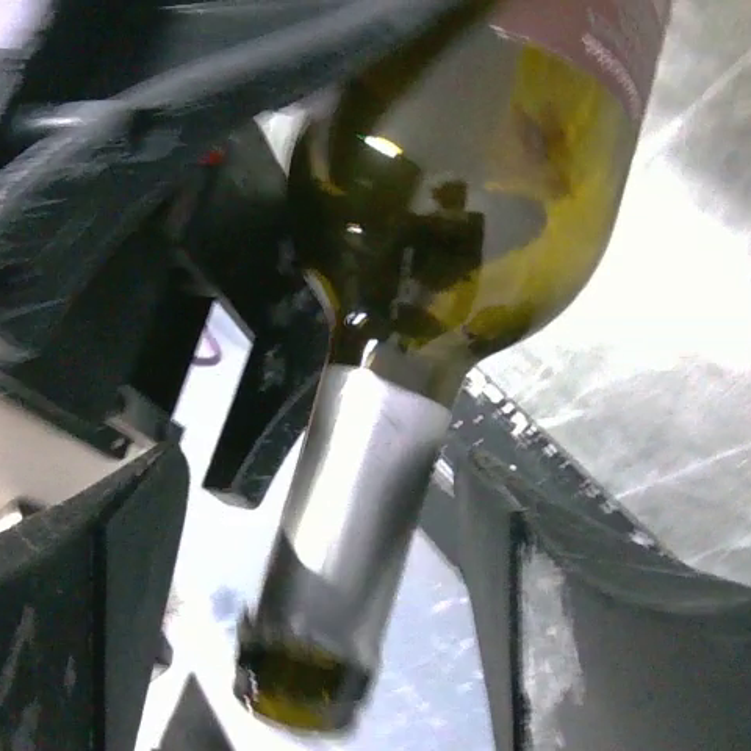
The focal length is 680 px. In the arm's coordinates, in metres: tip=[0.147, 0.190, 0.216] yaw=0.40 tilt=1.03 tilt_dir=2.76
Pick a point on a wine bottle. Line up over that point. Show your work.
Wine bottle: pixel (460, 165)
Where the gripper would land: (712, 347)
Offset right in the picture ~ 0.030 m (measured parallel to the ground, though from here the point appears left of the landing spot)
Offset up in the picture ~ 0.060 m
Picture right, in the arm's axes = (cos(yaw), sin(yaw)) = (cos(0.40), sin(0.40)) = (0.921, 0.389)
Picture up, in the arm's axes = (-sin(yaw), cos(yaw)) = (-0.389, 0.921)
Move = offset right * picture right + offset up * picture up = 0.030 * (0.921, 0.389) + 0.060 * (-0.389, 0.921) = (0.004, 0.067) m
Goal = tip + move = (0.147, 0.190) + (0.004, 0.067) = (0.151, 0.257) m
Length of the move = sqrt(0.004**2 + 0.067**2) = 0.067 m
Lined up before moving (within 0.02 m)? 0.067 >= 0.02, so no
